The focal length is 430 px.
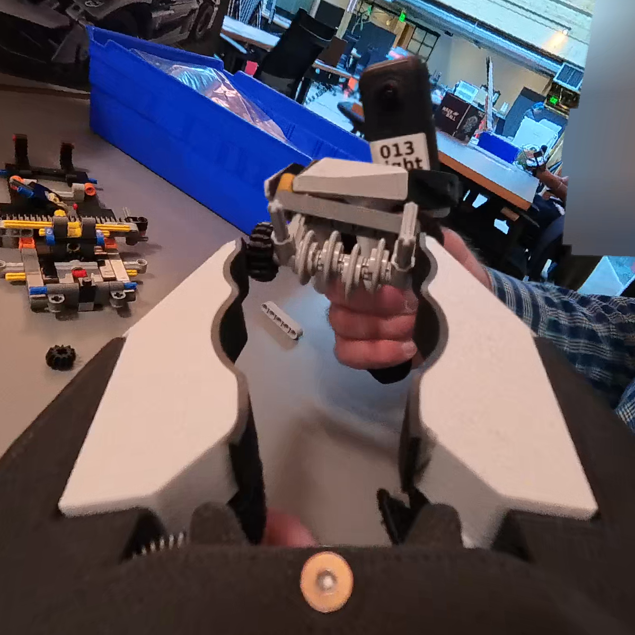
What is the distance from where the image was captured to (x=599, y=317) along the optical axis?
13.48 inches

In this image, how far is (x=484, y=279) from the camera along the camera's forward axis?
0.997 feet

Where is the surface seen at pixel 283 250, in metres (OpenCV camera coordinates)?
(-0.011, -0.022, 0.139)

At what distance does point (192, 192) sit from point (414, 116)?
0.26 metres

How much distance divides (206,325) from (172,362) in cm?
1.2

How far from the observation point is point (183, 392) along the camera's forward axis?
80 millimetres

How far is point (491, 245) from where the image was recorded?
186.9cm

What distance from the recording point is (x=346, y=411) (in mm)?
290

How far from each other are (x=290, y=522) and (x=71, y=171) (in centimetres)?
33.5

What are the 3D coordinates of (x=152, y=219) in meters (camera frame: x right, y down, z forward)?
(-0.145, -0.088, 0.377)

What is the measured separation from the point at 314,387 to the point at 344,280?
0.17 meters

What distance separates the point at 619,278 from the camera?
209.9cm

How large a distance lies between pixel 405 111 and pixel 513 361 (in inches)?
9.19

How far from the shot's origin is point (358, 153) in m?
0.55

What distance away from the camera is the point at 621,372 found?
33.0 centimetres

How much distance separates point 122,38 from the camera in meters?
0.44

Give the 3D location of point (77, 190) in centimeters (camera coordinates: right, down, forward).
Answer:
(-18.8, -10.1, 33.5)

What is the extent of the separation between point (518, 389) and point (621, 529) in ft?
0.08
